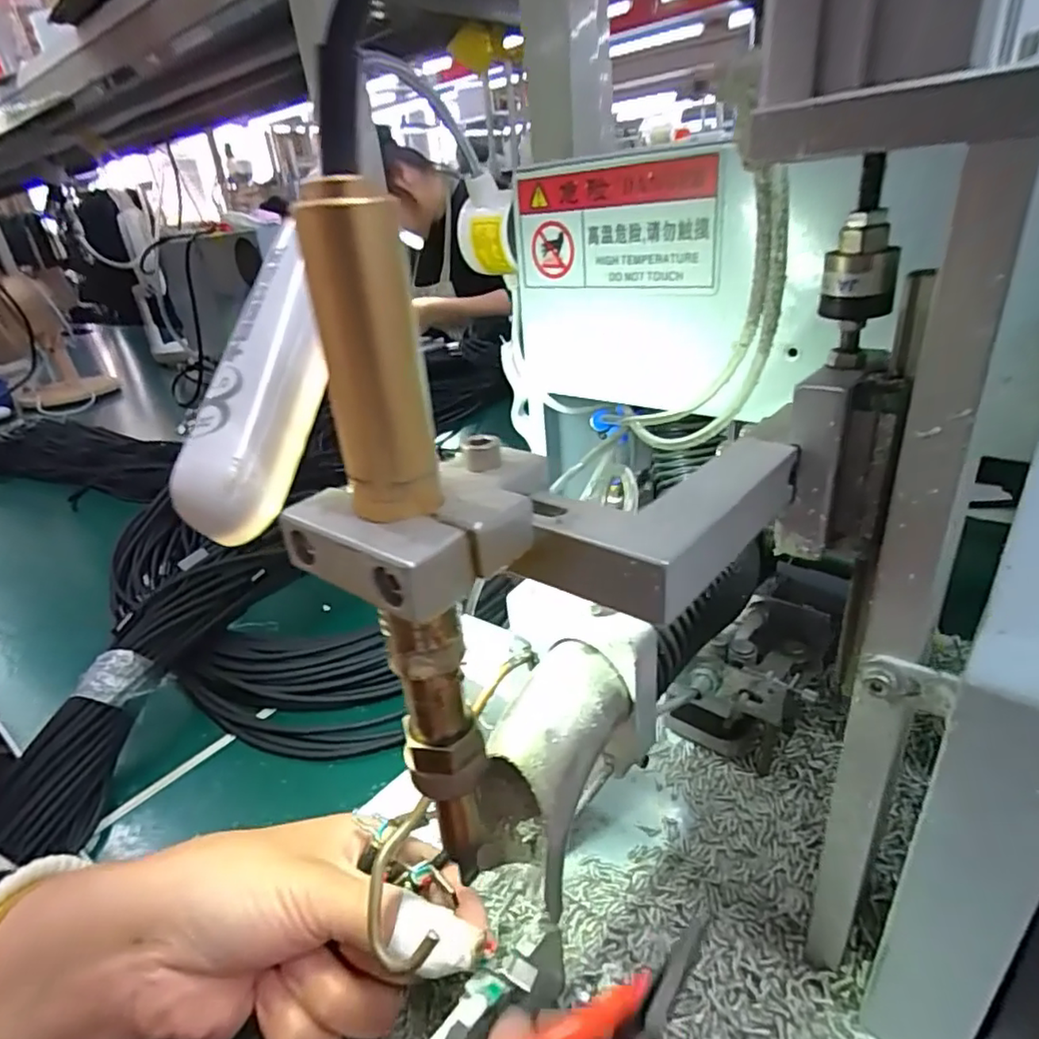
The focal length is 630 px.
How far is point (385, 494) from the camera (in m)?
0.123
